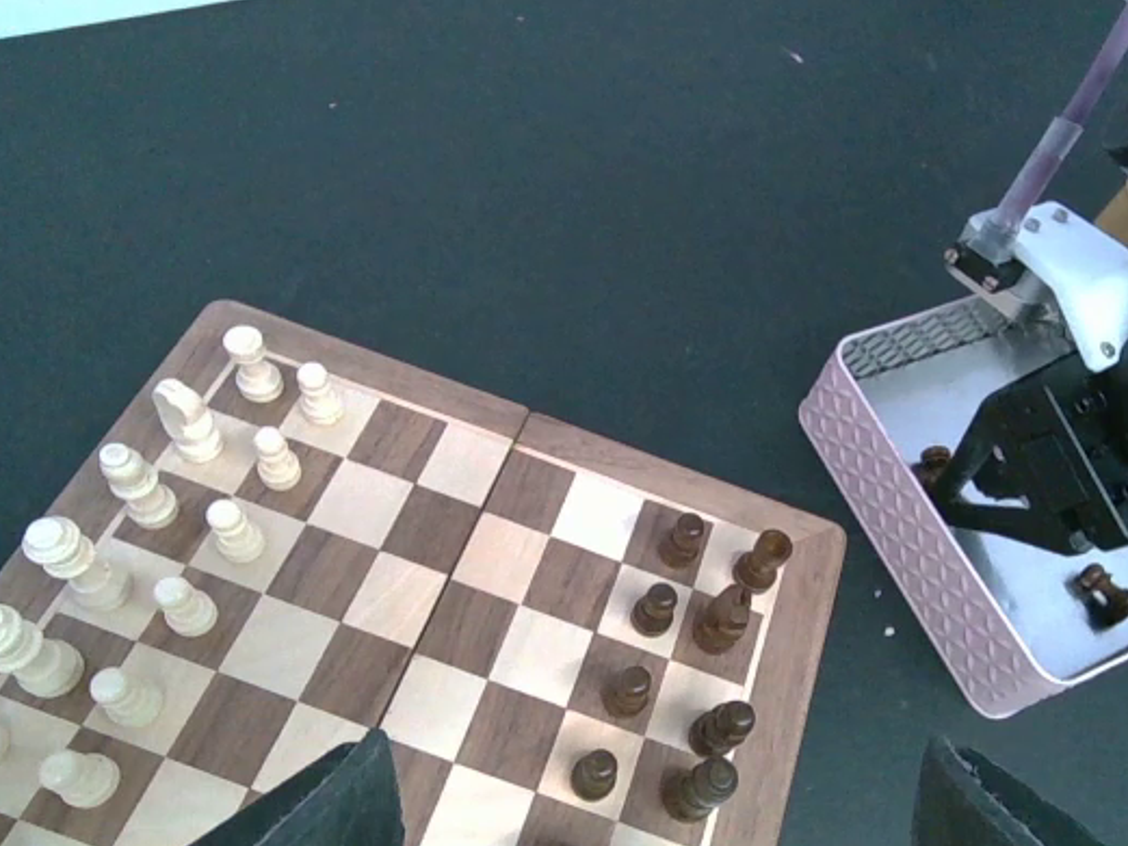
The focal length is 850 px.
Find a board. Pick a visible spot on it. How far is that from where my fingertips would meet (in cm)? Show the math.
Where the fingertips would meet: at (659, 792), depth ≈ 9.6 cm
Board: at (462, 546), depth ≈ 32.4 cm
Forward = object depth - fingertip depth = 32.4 - 9.6 = 22.8 cm
Right of the fingertips ≈ -7.4 cm
Down from the fingertips ≈ -1.5 cm
Straight-line distance = sqrt(forward^2 + right^2 + down^2) = sqrt(22.8^2 + (-7.4)^2 + (-1.5)^2) = 24.0 cm
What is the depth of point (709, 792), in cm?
25.7
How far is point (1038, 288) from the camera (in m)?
0.309
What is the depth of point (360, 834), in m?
0.084
